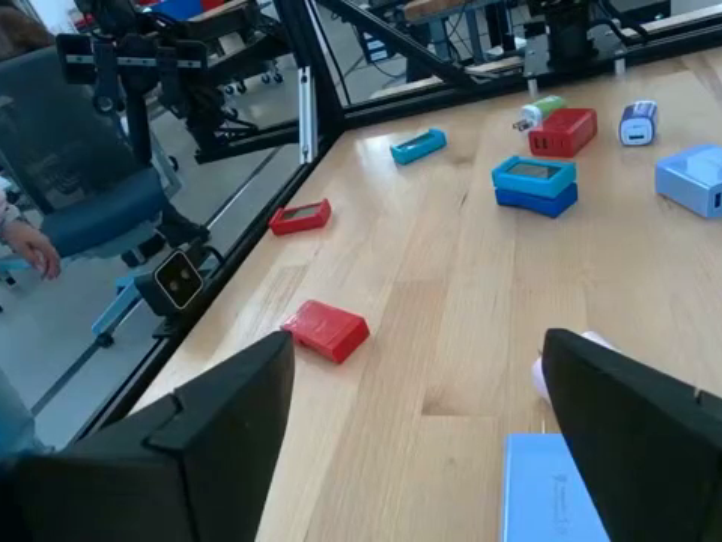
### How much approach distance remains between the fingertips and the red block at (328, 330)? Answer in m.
Around 0.212m.

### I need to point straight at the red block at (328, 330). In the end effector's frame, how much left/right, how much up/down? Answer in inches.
Left: 1.8in, down: 4.1in.

